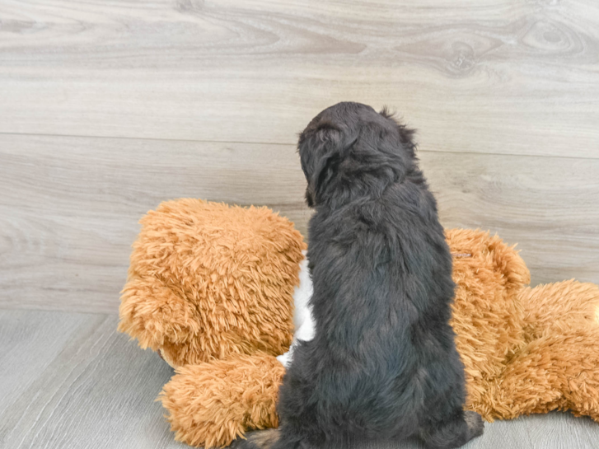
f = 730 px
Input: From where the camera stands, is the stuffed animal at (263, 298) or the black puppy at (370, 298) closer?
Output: The black puppy
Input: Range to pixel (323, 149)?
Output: 60.7 centimeters
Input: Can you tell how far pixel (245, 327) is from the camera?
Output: 69.1 centimeters
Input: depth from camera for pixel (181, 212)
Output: 70.7 centimeters
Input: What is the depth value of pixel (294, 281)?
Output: 71.1 centimeters
